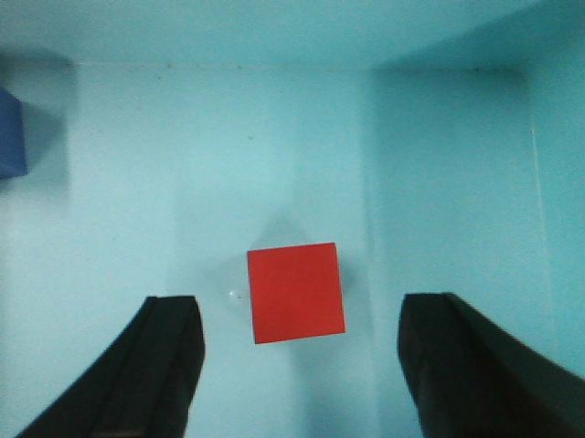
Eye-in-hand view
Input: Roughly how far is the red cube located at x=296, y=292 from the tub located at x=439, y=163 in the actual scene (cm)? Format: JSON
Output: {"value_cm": 11}
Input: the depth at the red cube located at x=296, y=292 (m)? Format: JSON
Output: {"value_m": 0.17}
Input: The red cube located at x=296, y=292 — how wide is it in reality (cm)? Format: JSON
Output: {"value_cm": 4}
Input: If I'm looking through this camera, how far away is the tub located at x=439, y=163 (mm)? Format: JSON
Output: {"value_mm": 234}
